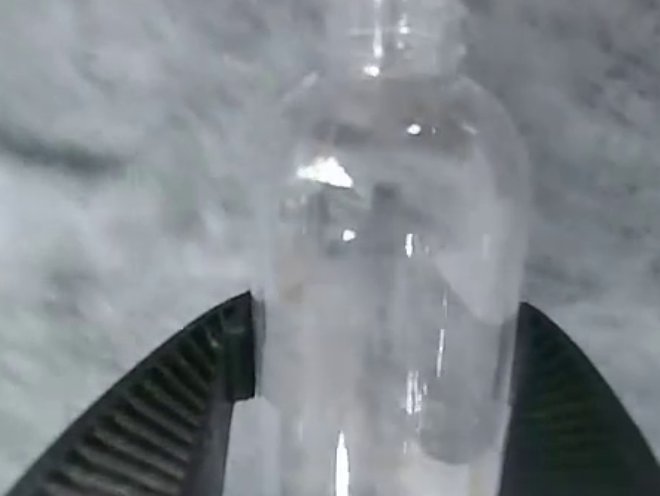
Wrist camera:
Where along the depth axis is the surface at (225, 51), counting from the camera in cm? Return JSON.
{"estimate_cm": 11.6}

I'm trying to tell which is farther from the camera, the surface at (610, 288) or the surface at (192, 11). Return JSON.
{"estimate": "surface at (610, 288)"}

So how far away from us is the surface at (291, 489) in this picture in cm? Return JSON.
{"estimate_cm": 15.3}

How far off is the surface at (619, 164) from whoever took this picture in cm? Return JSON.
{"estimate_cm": 12.2}

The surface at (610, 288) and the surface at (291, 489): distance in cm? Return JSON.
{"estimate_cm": 8.1}

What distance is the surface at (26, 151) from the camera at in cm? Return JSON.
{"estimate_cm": 12.7}

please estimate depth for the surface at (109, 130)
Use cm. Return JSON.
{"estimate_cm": 12.4}

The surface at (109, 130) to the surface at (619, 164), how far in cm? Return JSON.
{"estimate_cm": 9.4}

